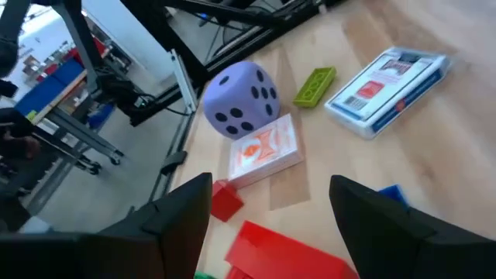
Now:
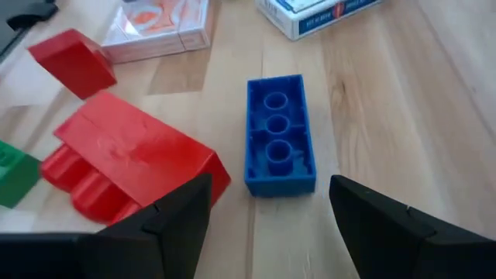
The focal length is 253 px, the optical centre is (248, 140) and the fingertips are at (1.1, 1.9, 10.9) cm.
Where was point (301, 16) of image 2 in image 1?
[370, 122]
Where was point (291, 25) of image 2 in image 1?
[365, 130]
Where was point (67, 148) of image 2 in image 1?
[236, 269]
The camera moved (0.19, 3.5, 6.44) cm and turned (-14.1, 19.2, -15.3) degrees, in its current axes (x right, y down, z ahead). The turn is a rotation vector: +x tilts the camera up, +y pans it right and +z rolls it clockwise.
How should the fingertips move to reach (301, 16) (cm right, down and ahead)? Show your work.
Same point in image 1: (370, 122)
Lens distortion: small
Without the rotation = (370, 122) rotated by (14.1, -19.2, 15.3) degrees = (288, 83)
Parallax in y = 83 - 16 = 67 px
Pixels from centre = 83 - 140 = -57 px
Depth = (focal length * move down - pixels from centre * move ahead) / parallax = (253 * 3.5 - (-57) * 6.44) / 67 = (885.5 - (-367.08)) / 67 = 1252.58 / 67 = 18.7 cm
Right of the camera = (x - centre x) * depth / focal length = (301 - 248) * 18.7 / 253 = 3.9 cm
Down from the camera = (y - centre y) * depth / focal length = (16 - 140) * 18.7 / 253 = -9.2 cm
Offset = (right, down, depth) - fingertips = (3.9, -9.2, 18.7) - (1.1, 1.9, 10.9) = (2.8, -11.1, 7.8) cm
Between the fingers? no
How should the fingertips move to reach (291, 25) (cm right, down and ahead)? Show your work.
Same point in image 1: (365, 130)
Lens distortion: small
Without the rotation = (365, 130) rotated by (14.1, -19.2, 15.3) degrees = (282, 89)
Parallax in y = 89 - 25 = 64 px
Pixels from centre = 89 - 140 = -51 px
Depth = (focal length * move down - pixels from centre * move ahead) / parallax = (253 * 3.5 - (-51) * 6.44) / 64 = (885.5 - (-328.44)) / 64 = 1213.94 / 64 = 19.0 cm
Right of the camera = (x - centre x) * depth / focal length = (291 - 248) * 19.0 / 253 = 3.2 cm
Down from the camera = (y - centre y) * depth / focal length = (25 - 140) * 19.0 / 253 = -8.6 cm
Offset = (right, down, depth) - fingertips = (3.2, -8.6, 19.0) - (1.1, 1.9, 10.9) = (2.1, -10.5, 8.1) cm
Between the fingers? no
